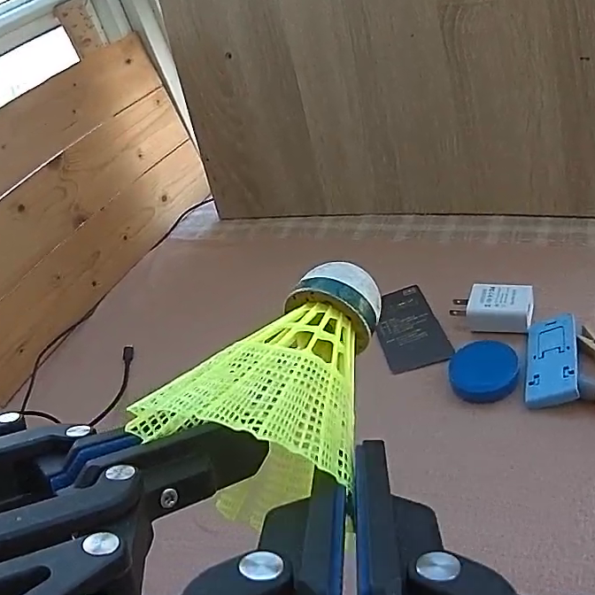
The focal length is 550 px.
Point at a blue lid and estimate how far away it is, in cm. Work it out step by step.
Location: (481, 367)
Edge pixels: (448, 371), (519, 371)
Span in the image = 519 - 448 = 71 px
True span ≈ 4.9 cm
Depth = focal length × true span / span in the image = 550 × 4.9 / 71 = 38.0 cm
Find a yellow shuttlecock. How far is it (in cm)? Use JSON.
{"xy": [284, 383], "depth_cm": 12.2}
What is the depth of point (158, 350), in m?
0.520
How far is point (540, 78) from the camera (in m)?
0.433
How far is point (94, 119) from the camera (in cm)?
61.5
